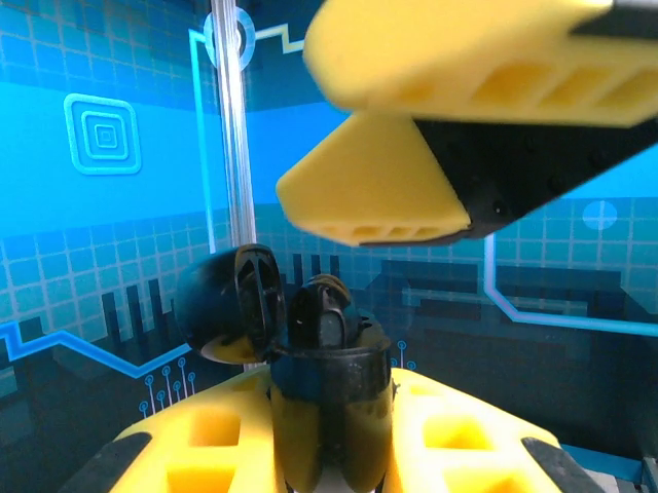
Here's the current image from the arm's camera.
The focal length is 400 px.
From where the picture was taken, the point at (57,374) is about 55.2 centimeters away.
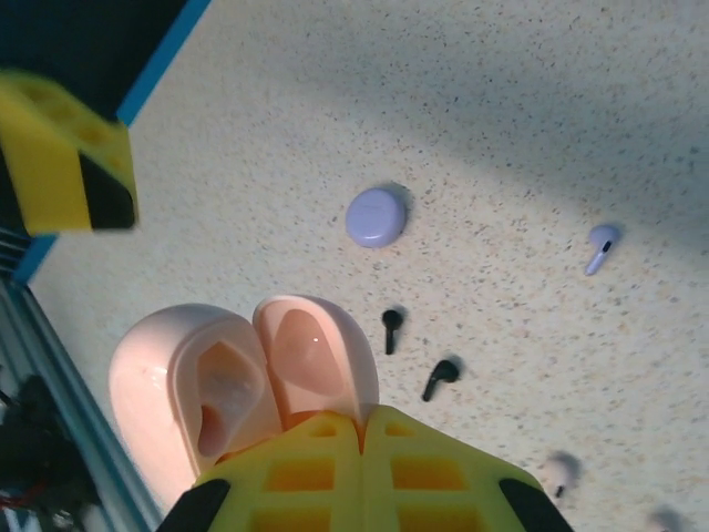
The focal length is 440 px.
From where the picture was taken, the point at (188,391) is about 7.1 centimeters away.
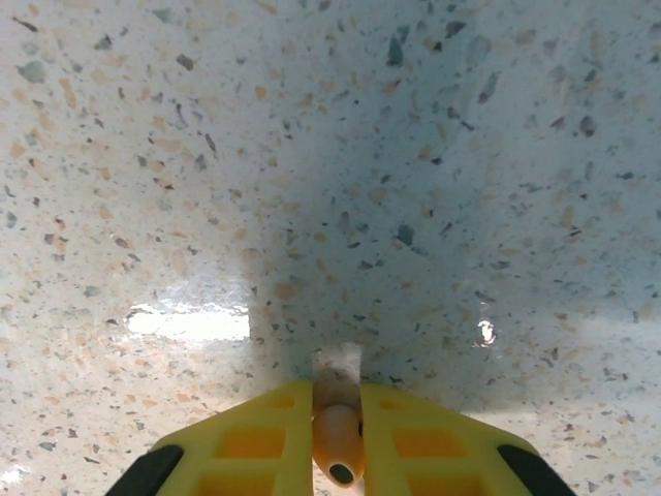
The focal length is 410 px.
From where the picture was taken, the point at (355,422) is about 9.1 centimeters away.
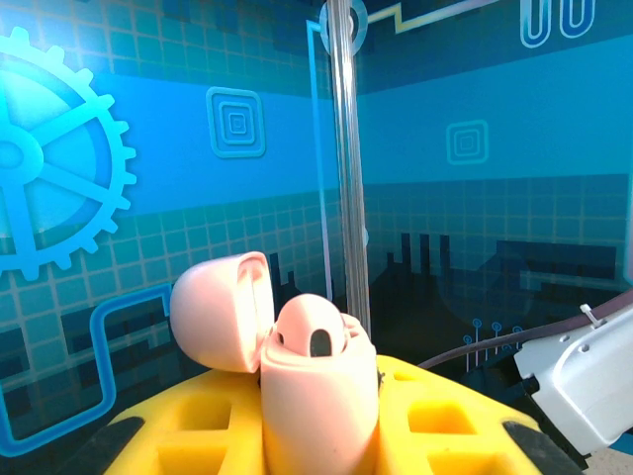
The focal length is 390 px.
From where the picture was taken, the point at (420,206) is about 78.0 centimeters away.
